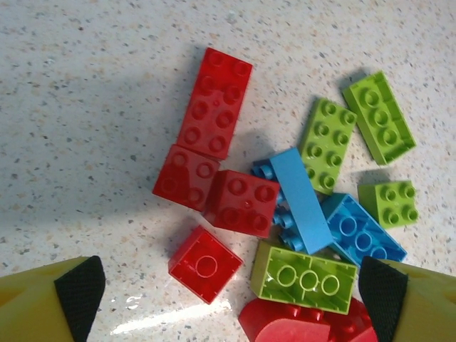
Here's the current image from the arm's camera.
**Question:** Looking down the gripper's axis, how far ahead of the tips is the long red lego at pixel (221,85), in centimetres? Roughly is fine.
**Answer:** 11 cm more.

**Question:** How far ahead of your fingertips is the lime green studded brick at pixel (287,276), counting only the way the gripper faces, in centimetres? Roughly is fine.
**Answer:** 6 cm in the pointing direction.

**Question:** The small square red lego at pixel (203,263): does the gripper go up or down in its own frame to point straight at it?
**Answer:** In the end effector's frame, the vertical direction toward the small square red lego at pixel (203,263) is down.

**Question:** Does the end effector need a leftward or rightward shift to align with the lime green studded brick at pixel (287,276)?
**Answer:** I'd say right.

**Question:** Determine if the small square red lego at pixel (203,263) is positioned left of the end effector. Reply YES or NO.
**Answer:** YES

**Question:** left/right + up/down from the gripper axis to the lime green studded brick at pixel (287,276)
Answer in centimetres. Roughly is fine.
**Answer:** Move the gripper 4 cm to the right and 7 cm down.

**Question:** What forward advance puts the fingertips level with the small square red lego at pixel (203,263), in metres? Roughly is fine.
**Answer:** Still 0.05 m.

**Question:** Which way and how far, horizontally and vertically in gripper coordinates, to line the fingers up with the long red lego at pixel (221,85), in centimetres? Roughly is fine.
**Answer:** The in-plane displacement from the gripper axis to the long red lego at pixel (221,85) amounts to 1 cm to the left and 4 cm up.

